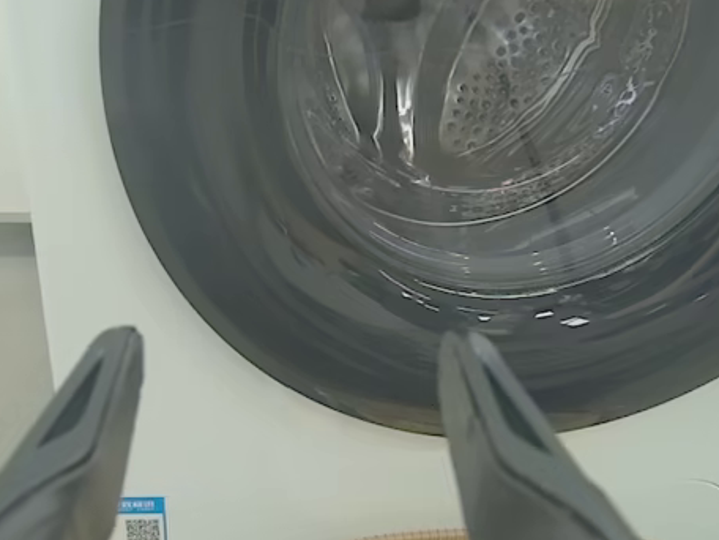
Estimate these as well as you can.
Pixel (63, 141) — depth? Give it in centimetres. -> Close to 42.3 centimetres.
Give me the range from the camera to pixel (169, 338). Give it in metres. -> I'd say 0.498 metres.
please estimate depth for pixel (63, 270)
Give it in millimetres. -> It's 464 millimetres away.
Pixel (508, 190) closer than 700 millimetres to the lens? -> yes
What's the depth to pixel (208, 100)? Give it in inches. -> I'd estimate 16.3 inches.
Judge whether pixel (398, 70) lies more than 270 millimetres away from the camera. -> yes
